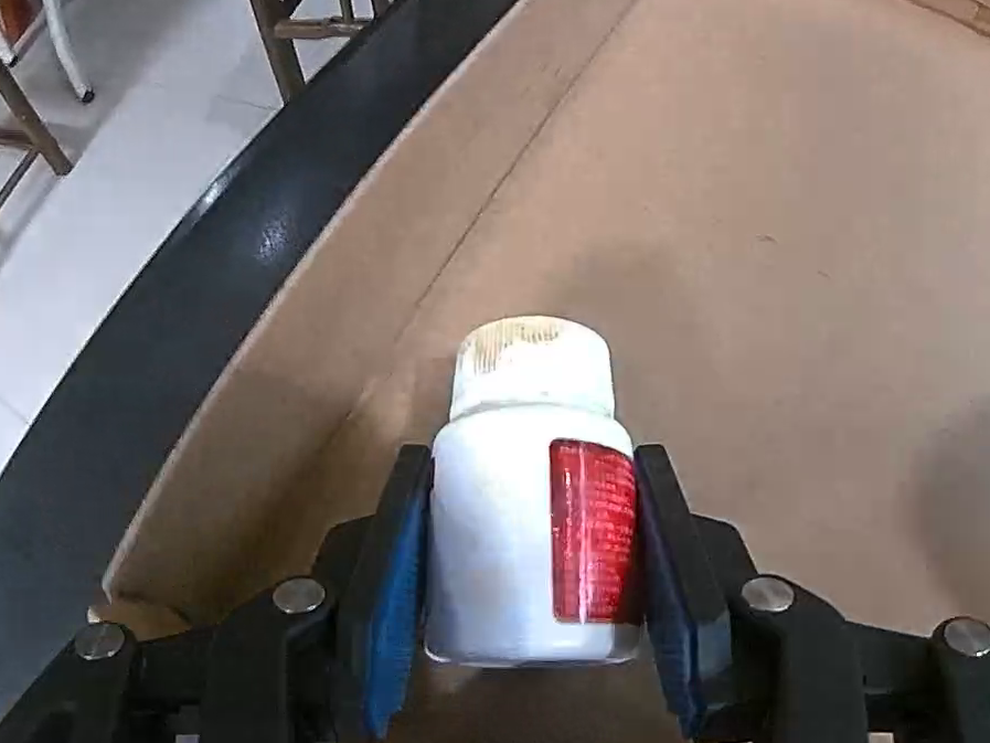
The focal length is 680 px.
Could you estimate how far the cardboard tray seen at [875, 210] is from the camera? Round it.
17 centimeters.
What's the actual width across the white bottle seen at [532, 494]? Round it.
3 centimeters.
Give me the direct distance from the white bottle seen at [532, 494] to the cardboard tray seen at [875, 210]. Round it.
13 centimeters.
